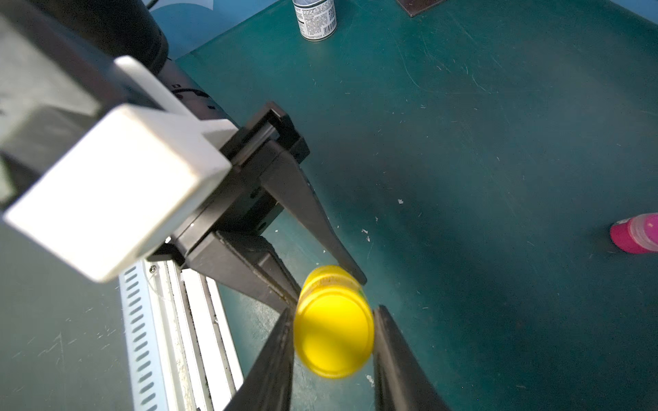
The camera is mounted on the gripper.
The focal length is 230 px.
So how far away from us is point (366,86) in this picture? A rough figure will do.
I'd estimate 39 centimetres.
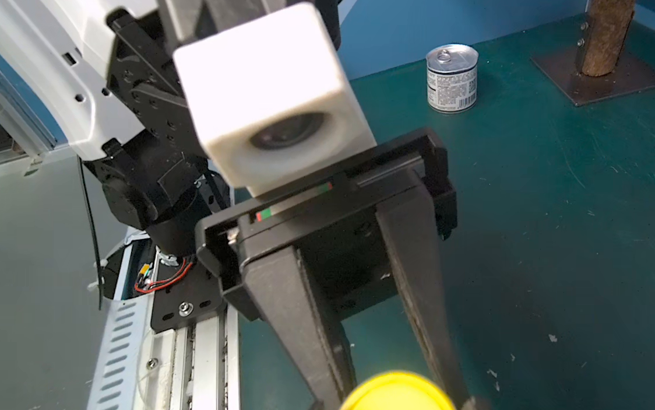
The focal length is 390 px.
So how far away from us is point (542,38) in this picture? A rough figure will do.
I'd estimate 65 centimetres.
